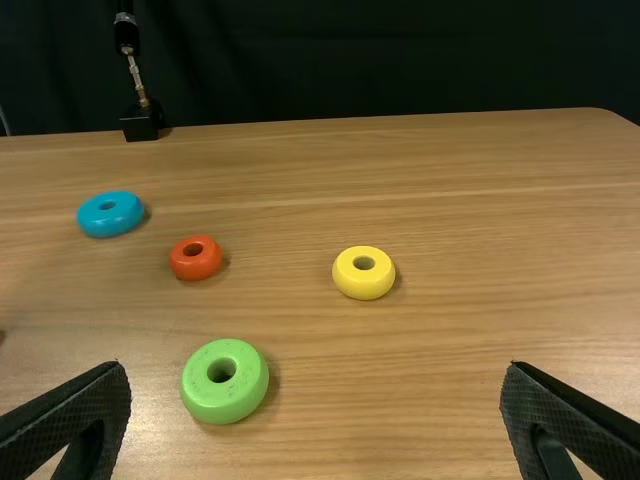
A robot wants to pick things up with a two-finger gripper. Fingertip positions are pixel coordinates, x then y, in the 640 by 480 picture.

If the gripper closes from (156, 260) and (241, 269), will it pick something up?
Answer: Yes

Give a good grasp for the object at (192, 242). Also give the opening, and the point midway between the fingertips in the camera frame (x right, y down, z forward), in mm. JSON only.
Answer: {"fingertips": [[159, 275], [234, 253]], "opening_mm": 65, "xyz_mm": [-99, 19, 334]}

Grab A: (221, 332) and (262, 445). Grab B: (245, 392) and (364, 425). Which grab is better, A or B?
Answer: A

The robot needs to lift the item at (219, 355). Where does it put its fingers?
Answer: [[167, 413], [283, 364]]

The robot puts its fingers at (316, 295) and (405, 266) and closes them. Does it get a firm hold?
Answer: Yes

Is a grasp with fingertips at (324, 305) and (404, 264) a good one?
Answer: Yes

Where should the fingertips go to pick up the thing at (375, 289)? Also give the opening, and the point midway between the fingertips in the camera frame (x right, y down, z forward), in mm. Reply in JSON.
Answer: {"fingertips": [[319, 276], [406, 282]], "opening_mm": 69, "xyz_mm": [39, 30, 311]}

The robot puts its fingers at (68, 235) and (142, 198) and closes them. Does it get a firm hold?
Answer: Yes

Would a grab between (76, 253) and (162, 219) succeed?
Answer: No

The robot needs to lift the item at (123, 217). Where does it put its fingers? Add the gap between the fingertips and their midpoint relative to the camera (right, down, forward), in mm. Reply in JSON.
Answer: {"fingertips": [[70, 233], [153, 205]], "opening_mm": 82, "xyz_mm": [-204, -23, 394]}

